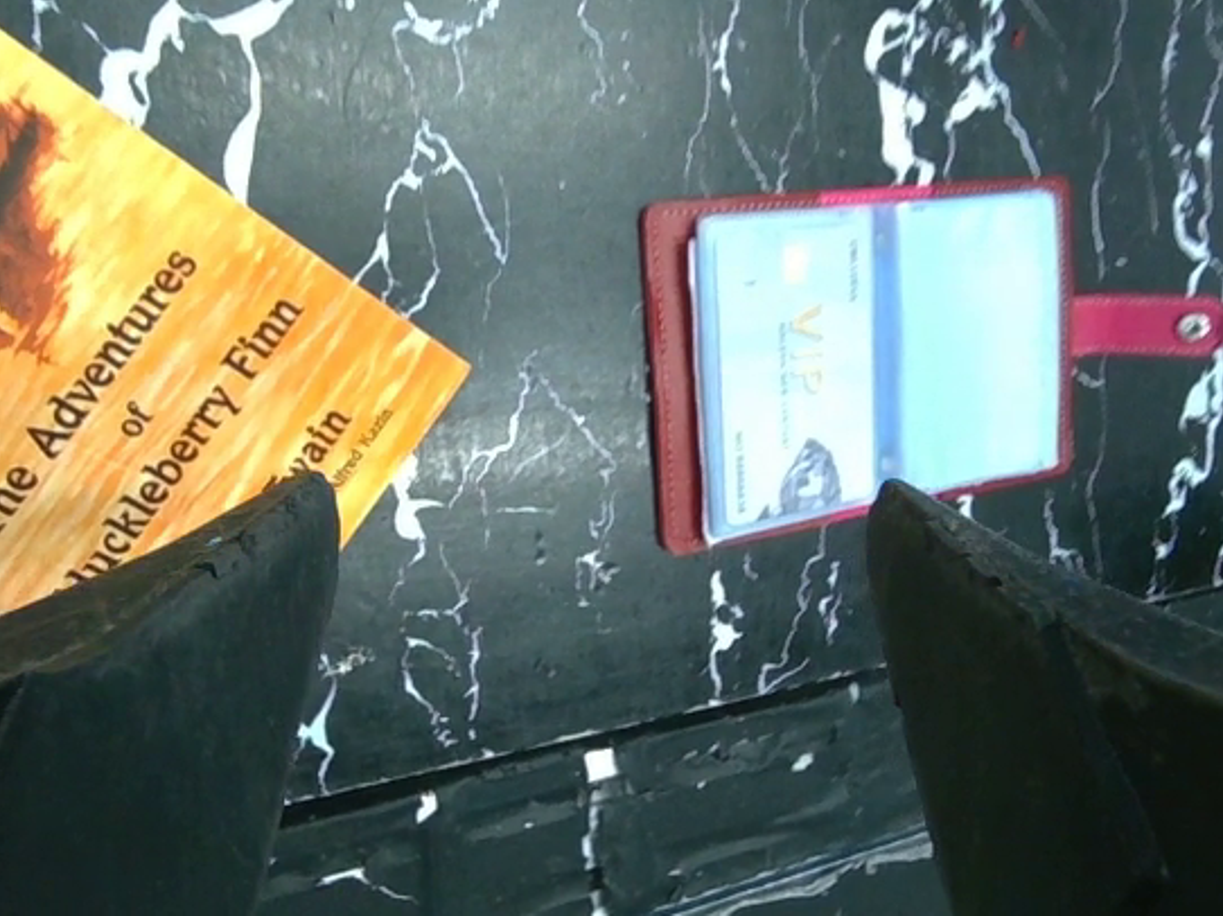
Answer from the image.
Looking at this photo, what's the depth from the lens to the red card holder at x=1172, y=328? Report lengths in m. ~0.340 metres
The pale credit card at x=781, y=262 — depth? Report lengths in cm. ~28.6 centimetres
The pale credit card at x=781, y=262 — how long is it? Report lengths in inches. ~3.7 inches
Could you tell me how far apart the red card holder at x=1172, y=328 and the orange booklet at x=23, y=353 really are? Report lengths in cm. ~34.9 centimetres
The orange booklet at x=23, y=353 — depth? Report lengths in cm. ~20.6 centimetres
